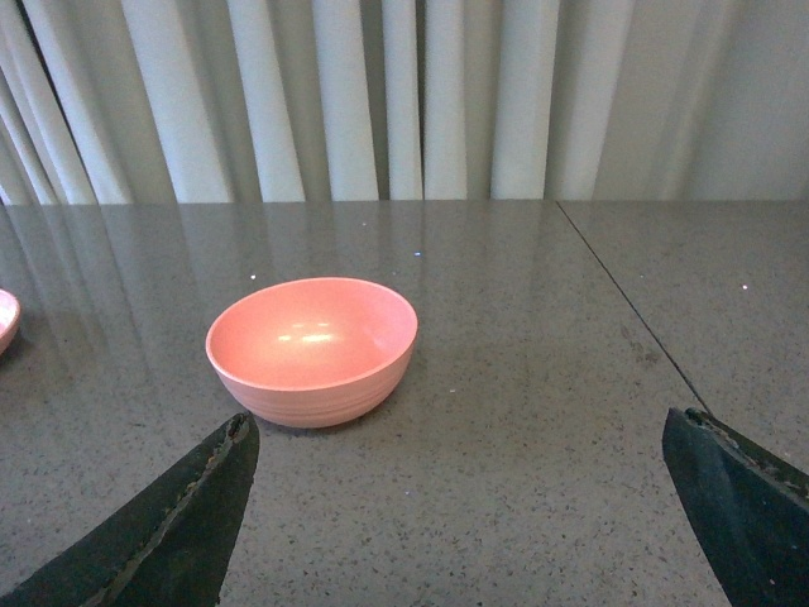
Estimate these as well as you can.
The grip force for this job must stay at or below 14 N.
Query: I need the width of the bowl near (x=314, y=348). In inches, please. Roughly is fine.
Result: Around 5 inches across.
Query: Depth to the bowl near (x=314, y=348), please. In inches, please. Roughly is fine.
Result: Approximately 16 inches.
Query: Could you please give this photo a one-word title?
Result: Bowl
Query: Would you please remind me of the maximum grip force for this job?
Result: The maximum grip force is 14 N.
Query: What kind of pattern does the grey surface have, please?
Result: Small, fine speckles
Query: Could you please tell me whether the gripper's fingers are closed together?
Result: No, they are apart.
